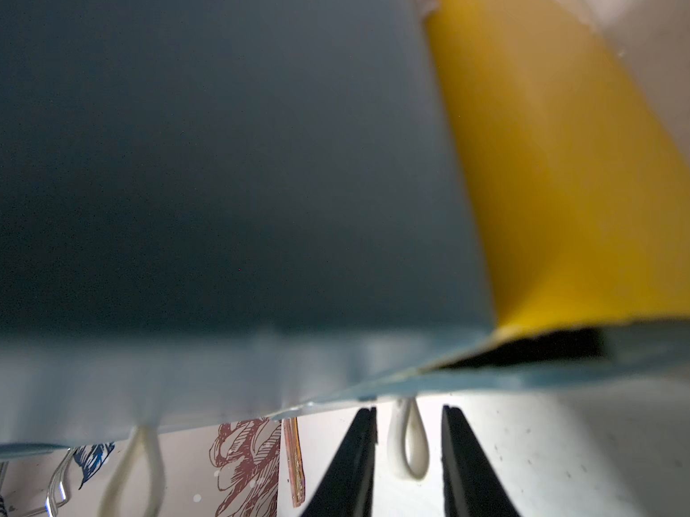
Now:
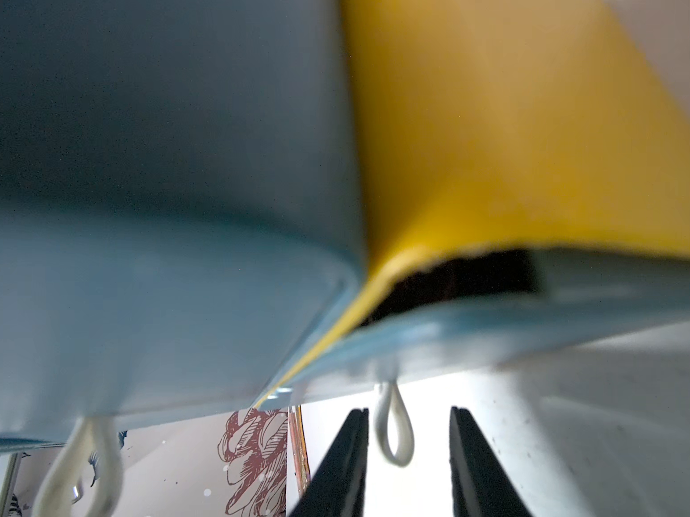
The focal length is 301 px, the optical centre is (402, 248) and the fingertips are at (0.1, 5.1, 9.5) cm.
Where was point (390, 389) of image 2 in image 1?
[409, 403]
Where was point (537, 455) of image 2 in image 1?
[536, 462]
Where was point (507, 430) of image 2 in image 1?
[509, 438]
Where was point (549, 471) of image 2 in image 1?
[548, 476]
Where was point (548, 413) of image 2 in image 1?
[549, 424]
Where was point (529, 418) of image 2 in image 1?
[531, 428]
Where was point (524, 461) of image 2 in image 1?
[525, 467]
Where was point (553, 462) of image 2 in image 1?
[551, 468]
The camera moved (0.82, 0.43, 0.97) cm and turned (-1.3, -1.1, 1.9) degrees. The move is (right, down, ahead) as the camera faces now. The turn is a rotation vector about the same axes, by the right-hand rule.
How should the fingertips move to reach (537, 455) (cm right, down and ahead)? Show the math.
Match in image 1: (536, 462)
Lens distortion: small
Without the rotation = (536, 462) rotated by (1.3, 1.1, -1.9) degrees = (548, 449)
Parallax in x = 548 - 537 = 11 px
Pixels from centre = 548 - 402 = 146 px
Depth = (focal length · move right - pixels from centre · move ahead) / parallax = (301 · 0.82 - 146 · 0.97) / 11 = (246.82 - 141.62) / 11 = 105.2 / 11 = 9.6 cm
Right of the camera ≈ 4.3 cm
Down from the camera ≈ 6.1 cm
From the fingertips = (right, down, depth) - fingertips = (4.3, 6.1, 9.6) - (0.1, 5.1, 9.5) = (4.2, 1.0, 0.1) cm
Between the fingers? maybe
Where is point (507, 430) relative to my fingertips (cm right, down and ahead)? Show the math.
Match in image 1: (509, 438)
Lens distortion: small
Without the rotation = (509, 438) rotated by (1.3, 1.1, -1.9) degrees = (520, 426)
Parallax in x = 520 - 507 = 13 px
Pixels from centre = 520 - 402 = 118 px
Depth = (focal length · move right - pixels from centre · move ahead) / parallax = (301 · 0.82 - 118 · 0.97) / 13 = (246.82 - 114.46) / 13 = 132.36 / 13 = 10.2 cm
Right of the camera ≈ 3.6 cm
Down from the camera ≈ 5.8 cm
From the fingertips = (right, down, depth) - fingertips = (3.6, 5.8, 10.2) - (0.1, 5.1, 9.5) = (3.5, 0.7, 0.7) cm
Between the fingers? maybe
